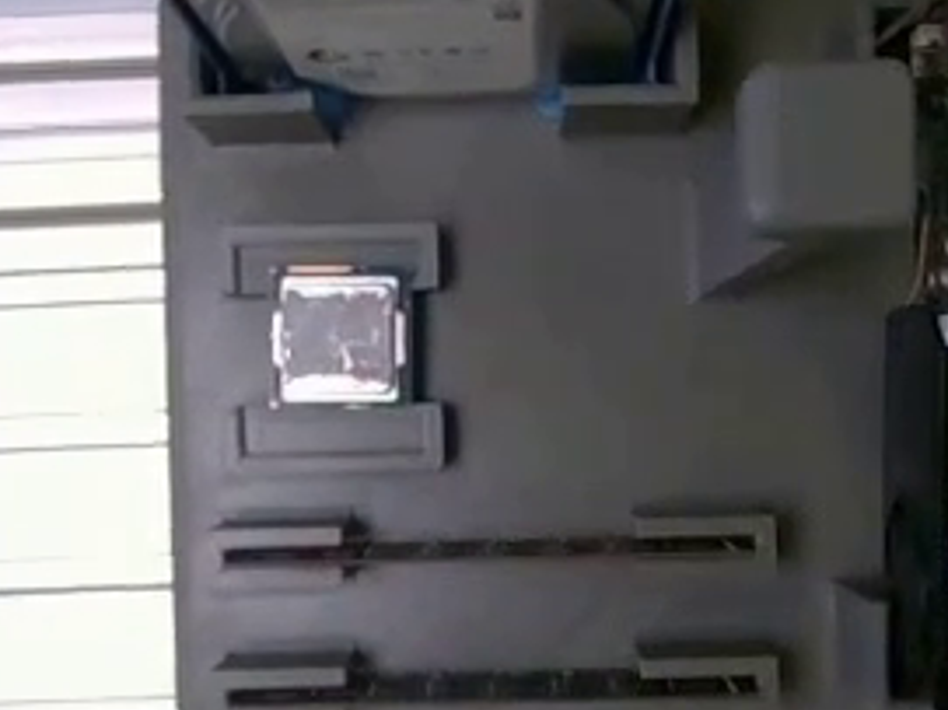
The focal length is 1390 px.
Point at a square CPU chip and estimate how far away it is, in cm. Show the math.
Pixel: (344, 320)
Opposite edges: (341, 271), (341, 403)
Span in pixels = 403 − 271 = 132 px
Actual span ≈ 3.4 cm
Distance from the camera = focal length × actual span ÷ span in pixels = 1390 × 3.4 ÷ 132 = 35.8 cm
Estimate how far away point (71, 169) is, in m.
0.377
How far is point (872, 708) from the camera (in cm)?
37.3
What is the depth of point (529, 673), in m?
0.370
